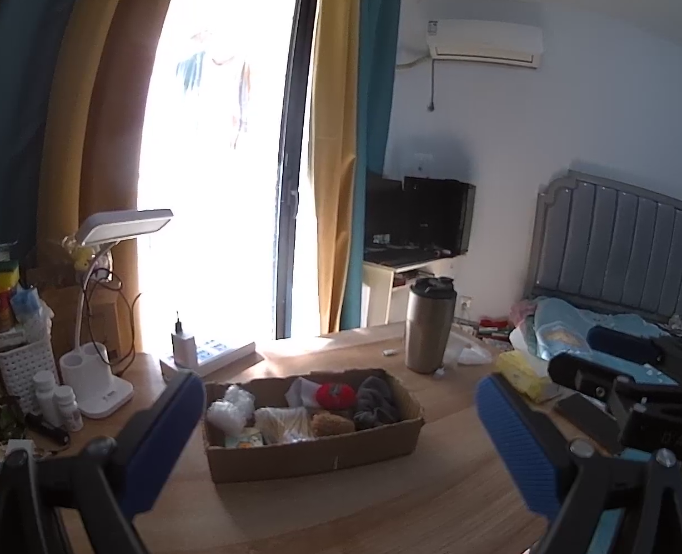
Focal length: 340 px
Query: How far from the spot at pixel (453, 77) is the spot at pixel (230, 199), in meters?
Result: My estimate is 1.808 meters.
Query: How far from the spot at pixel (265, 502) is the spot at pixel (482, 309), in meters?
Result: My estimate is 2.262 meters.
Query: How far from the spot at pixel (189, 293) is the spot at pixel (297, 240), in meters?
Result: My estimate is 0.534 meters.
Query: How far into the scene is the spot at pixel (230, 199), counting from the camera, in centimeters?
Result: About 138.8 centimeters from the camera.
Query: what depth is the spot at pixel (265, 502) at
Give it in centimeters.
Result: 30.6 centimeters, roughly.
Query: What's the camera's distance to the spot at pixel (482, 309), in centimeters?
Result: The depth is 228.7 centimeters.
